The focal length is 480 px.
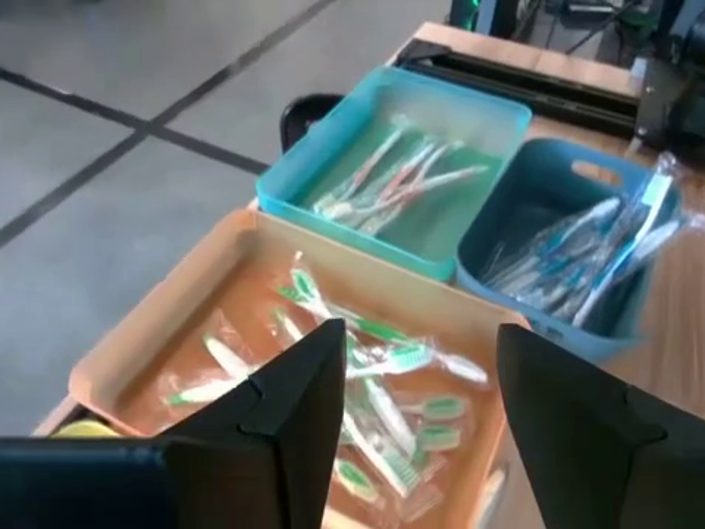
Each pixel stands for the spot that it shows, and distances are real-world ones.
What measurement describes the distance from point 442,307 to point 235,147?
1.778 meters

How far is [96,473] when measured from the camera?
3.5 cm

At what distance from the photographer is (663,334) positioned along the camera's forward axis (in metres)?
0.394

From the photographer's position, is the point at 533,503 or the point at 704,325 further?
the point at 704,325

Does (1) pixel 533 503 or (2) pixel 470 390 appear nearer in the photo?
(1) pixel 533 503

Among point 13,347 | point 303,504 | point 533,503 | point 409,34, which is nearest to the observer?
point 303,504

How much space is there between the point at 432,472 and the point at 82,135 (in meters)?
2.180

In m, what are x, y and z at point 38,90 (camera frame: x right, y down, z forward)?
(-1.439, -0.801, 2.264)

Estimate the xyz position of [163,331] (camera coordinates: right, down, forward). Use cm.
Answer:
(-14.0, 5.0, 36.3)

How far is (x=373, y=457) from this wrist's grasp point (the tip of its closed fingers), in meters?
0.222

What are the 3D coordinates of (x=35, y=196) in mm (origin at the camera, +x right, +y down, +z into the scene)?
(-1140, -247, 1776)

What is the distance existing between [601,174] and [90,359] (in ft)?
1.476

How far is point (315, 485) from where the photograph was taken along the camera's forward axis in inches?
3.03

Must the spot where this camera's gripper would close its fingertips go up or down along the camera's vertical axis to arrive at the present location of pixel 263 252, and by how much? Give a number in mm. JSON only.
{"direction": "up", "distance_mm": 31}

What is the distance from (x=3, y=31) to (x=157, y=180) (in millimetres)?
1675

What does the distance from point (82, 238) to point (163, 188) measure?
12.83 inches

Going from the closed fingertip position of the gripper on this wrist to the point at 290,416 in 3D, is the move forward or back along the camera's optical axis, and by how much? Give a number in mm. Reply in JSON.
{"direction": "back", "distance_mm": 45}

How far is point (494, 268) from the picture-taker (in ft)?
1.383

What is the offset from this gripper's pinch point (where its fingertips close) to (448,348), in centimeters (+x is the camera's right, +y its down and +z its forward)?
(5.9, 4.6, 26.2)

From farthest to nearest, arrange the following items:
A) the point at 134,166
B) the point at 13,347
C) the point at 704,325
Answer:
1. the point at 134,166
2. the point at 13,347
3. the point at 704,325

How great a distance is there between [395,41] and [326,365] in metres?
2.847

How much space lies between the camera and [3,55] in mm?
2480

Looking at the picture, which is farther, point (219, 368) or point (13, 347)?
point (13, 347)

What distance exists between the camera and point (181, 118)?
211.7cm

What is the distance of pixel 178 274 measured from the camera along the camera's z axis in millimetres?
366

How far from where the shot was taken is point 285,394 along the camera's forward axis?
0.232 ft

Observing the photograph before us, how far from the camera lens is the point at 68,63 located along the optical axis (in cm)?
243.2
